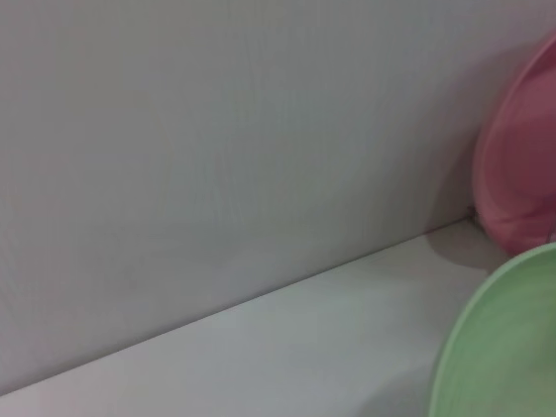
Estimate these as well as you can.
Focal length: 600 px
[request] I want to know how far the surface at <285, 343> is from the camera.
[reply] I'd estimate 17.7 in.
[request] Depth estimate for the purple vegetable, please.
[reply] This photo doesn't show any purple vegetable.
